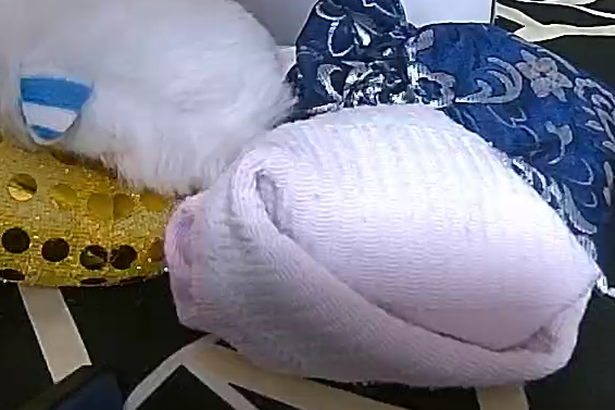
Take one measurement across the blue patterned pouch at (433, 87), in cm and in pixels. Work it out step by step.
Actual span ≈ 8.6 cm
Opposite edges: (304, 26), (614, 174)
Span in pixels = √((614 - 304)² + (174 - 26)²) = 344 px
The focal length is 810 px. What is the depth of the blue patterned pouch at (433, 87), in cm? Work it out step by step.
Distance from the camera = focal length · actual span / span in pixels = 810 · 8.6 / 344 = 20.2 cm
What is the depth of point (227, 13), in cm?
16.7
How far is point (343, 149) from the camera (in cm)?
14.8
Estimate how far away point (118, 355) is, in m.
0.164
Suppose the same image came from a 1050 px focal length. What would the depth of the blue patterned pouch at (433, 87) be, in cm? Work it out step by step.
Distance from the camera = focal length · actual span / span in pixels = 1050 · 8.6 / 344 = 26.2 cm
